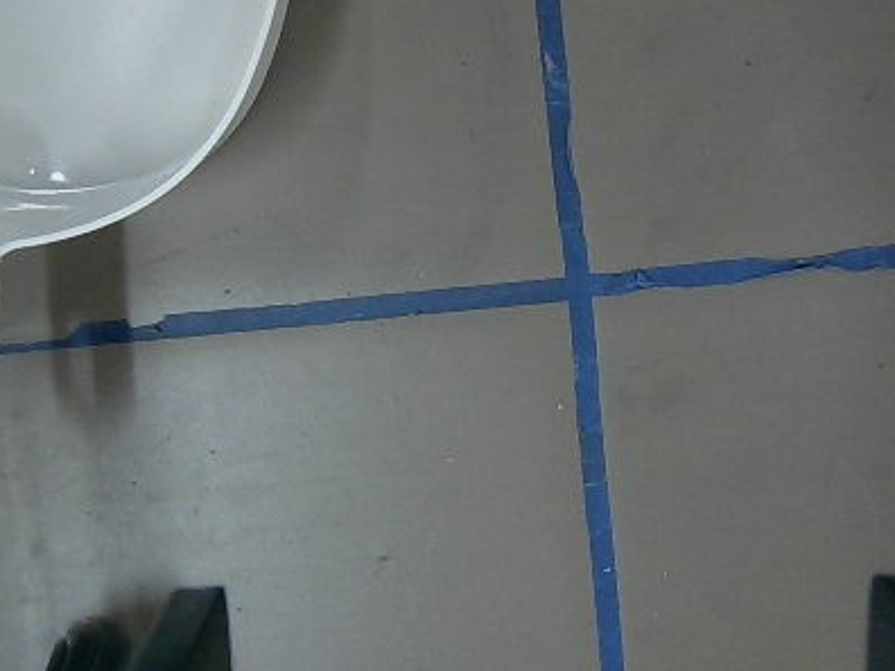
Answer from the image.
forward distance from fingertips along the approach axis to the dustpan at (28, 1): 0.284 metres
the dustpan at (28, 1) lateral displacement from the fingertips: Left: 0.191 metres
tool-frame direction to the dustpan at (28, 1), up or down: Up
